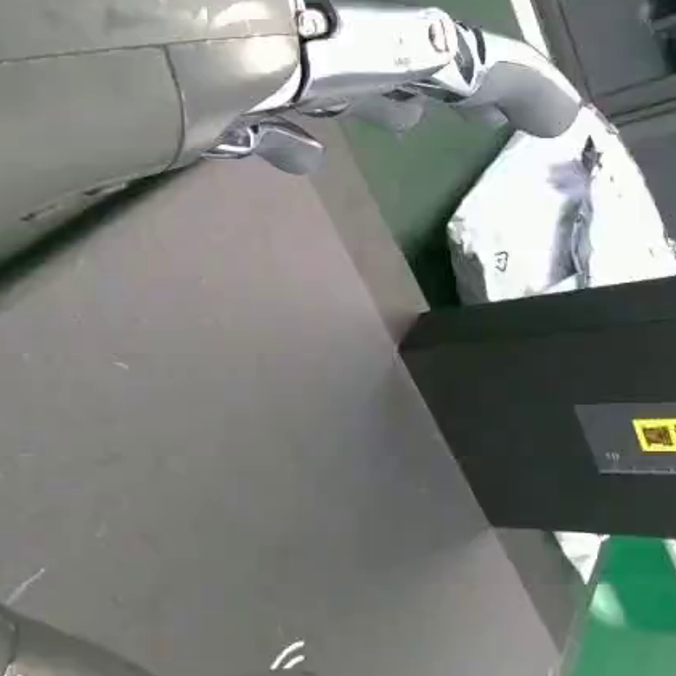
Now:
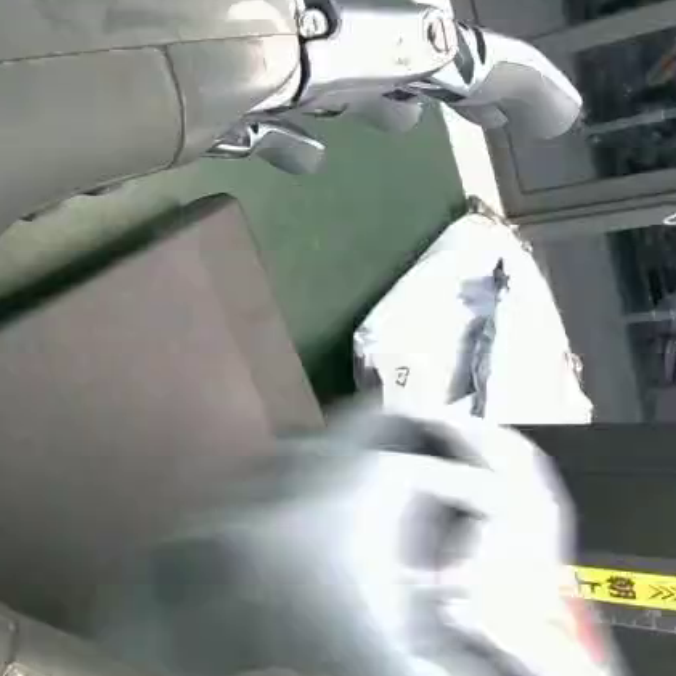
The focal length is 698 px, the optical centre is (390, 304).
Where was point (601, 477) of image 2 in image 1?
out of view
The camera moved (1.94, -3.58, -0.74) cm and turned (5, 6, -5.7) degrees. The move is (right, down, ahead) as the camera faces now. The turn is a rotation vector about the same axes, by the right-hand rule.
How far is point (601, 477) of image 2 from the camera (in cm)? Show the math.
In image 1: out of view, so can't triangulate
Depth by eye ≈ 33.1 cm
